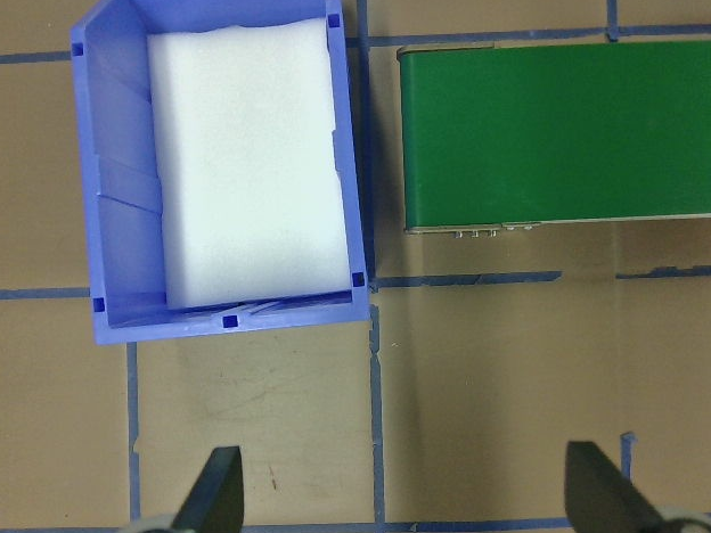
Say the depth of point (188, 221).
48.7 cm
How far off is point (365, 39) from whoever took this picture?
52.1 cm
How far away from the viewer does point (409, 345) sit?
51.3 cm
How far away from the viewer does point (362, 339) sit?
51.5 cm
Please report the distance between the lens and point (457, 239).
51.3 cm
From where this photo was taken, how far away is point (267, 362)?
51.9 cm
Give the depth of point (566, 272) relative to the camera.
50.8 cm
Estimate the true distance between point (409, 345) and point (188, 221).
24.0 cm
